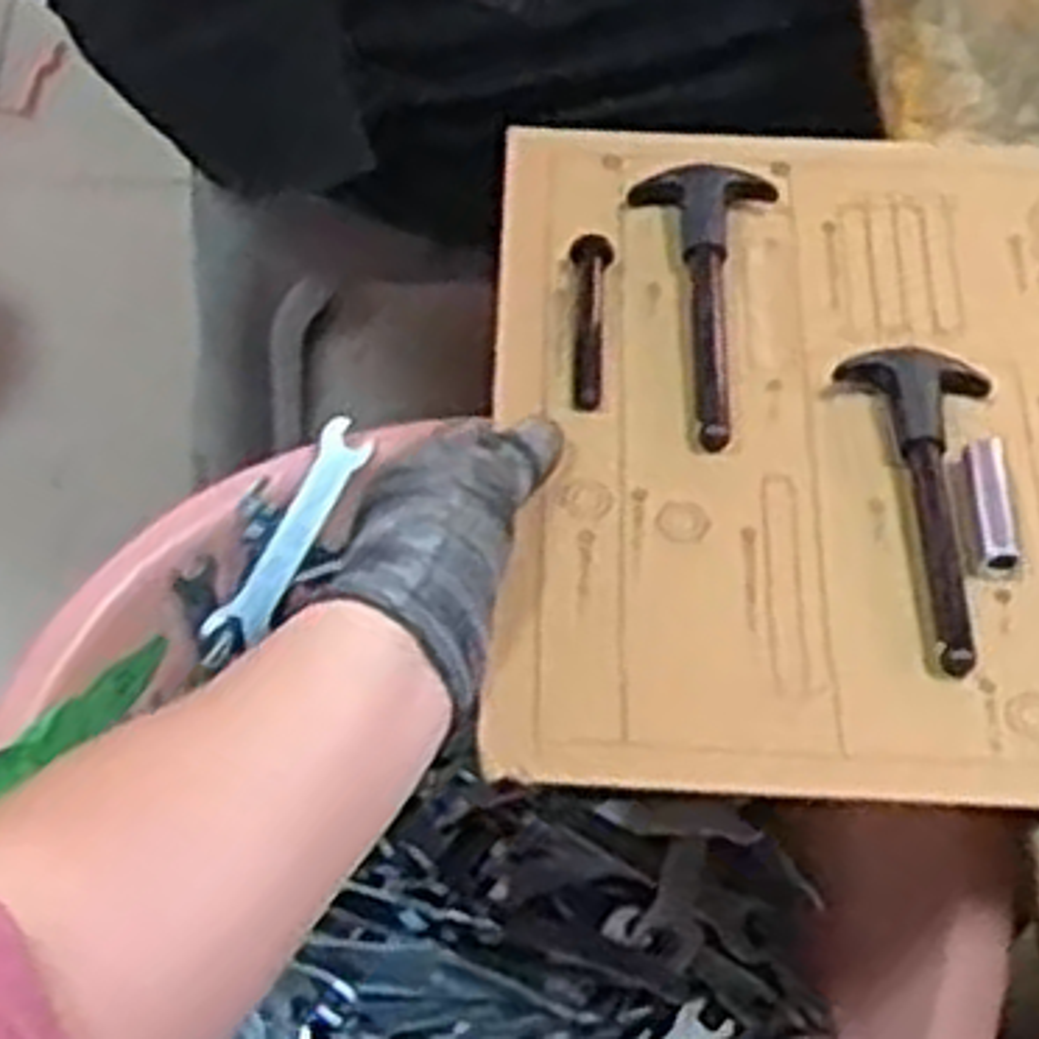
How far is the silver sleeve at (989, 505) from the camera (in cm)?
60.7
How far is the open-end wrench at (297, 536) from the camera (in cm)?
72.7
